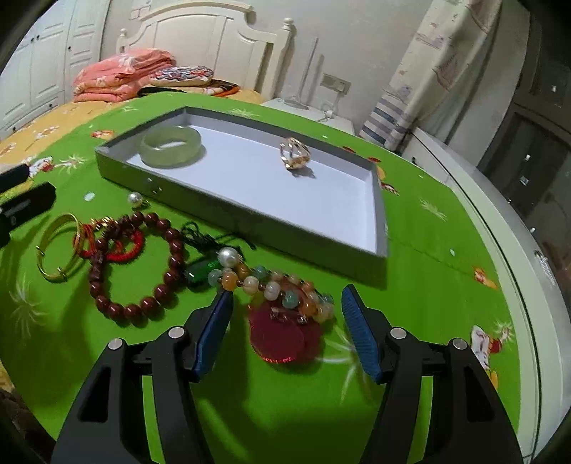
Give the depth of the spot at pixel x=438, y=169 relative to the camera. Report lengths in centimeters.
I'd say 51.3 cm.
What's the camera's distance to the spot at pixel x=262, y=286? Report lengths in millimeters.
Close to 117 mm.
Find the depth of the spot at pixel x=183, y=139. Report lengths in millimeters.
Looks like 238 mm.
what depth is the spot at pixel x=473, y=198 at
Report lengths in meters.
I'd estimate 0.346 m.
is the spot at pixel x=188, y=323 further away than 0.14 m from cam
No.
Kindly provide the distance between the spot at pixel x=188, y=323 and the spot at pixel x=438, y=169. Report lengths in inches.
Around 27.2 in.
